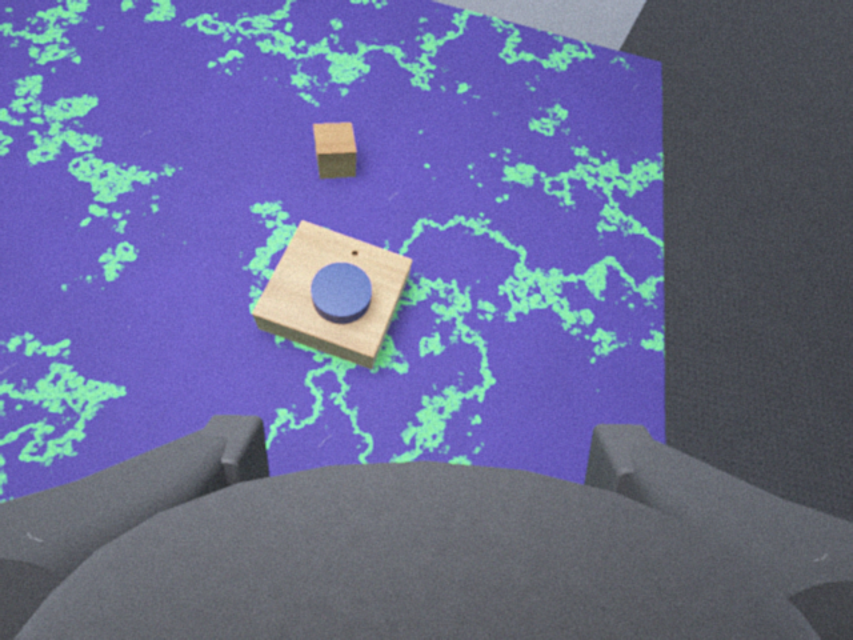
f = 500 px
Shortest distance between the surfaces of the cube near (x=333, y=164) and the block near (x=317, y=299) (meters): 0.054
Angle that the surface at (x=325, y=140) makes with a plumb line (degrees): 90
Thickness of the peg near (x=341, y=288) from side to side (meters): 0.036
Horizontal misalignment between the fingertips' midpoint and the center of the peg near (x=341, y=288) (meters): 0.127
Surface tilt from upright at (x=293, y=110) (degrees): 90
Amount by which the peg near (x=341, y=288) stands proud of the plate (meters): 0.013
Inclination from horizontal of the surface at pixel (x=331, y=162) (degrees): 90
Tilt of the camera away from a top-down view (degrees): 25
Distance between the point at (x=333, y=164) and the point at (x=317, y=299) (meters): 0.120
